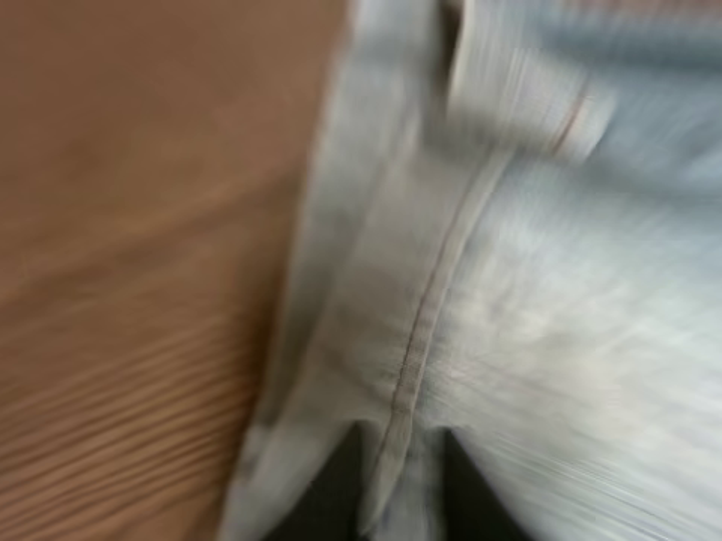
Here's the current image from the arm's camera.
Depth estimate for the spot at (266, 51), please. Answer in cm. No need to be exact.
Answer: 18 centimetres
How far off is the spot at (128, 199) from the spot at (266, 51) (cm)? No need to be exact.
Answer: 7 centimetres
Camera distance of the spot at (279, 84) (cm)? No need to be exact.
Answer: 18 centimetres
For this image, is the camera closer to the spot at (694, 496) or not, when compared with the spot at (5, 371)? Return a boolean.
Answer: true
Pick the nearer of the spot at (703, 160) and the spot at (128, 199).
Answer: the spot at (703, 160)
Based on this photo, what's the distance between the spot at (694, 496) and the spot at (593, 232) (cm)? No need to be exact.
Answer: 10 centimetres
Along the viewing direction, how far away is the spot at (593, 232) (cm)? No need to be exact.
Answer: 16 centimetres
